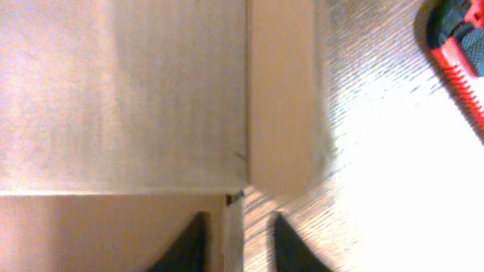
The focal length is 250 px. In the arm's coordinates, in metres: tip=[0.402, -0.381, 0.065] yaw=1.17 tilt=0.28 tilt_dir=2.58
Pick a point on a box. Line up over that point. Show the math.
Box: pixel (162, 91)
Spot straight below the gripper: (237, 168)
Error right in the picture ≈ -0.047 m
Error up in the picture ≈ 0.050 m
Picture right, in the arm's axes = (cos(yaw), sin(yaw)) = (cos(1.17), sin(1.17)) = (0.390, 0.921)
Picture up, in the arm's axes = (-sin(yaw), cos(yaw)) = (-0.921, 0.390)
Move = error right × picture right + error up × picture up = -0.047 × (0.390, 0.921) + 0.050 × (-0.921, 0.390) = (-0.064, -0.024) m
Target = tip + move = (0.402, -0.381) + (-0.064, -0.024) = (0.338, -0.405) m
Distance to move = √((-0.064)² + (-0.024)²) = 0.068 m
Already lined up (within 0.02 m)? 0.068 ≥ 0.02, so no
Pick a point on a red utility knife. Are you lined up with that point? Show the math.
Red utility knife: pixel (456, 22)
Spot straight below the gripper: (237, 168)
Error right in the picture ≈ 0.125 m
Error up in the picture ≈ 0.091 m
Picture right, in the arm's axes = (cos(yaw), sin(yaw)) = (cos(1.17), sin(1.17)) = (0.390, 0.921)
Picture up, in the arm's axes = (-sin(yaw), cos(yaw)) = (-0.921, 0.390)
Move = error right × picture right + error up × picture up = 0.125 × (0.390, 0.921) + 0.091 × (-0.921, 0.390) = (-0.035, 0.151) m
Target = tip + move = (0.402, -0.381) + (-0.035, 0.151) = (0.367, -0.230) m
Distance to move = √((-0.035)² + 0.151²) = 0.155 m
Lined up (within 0.02 m)? 0.155 ≥ 0.02, so no
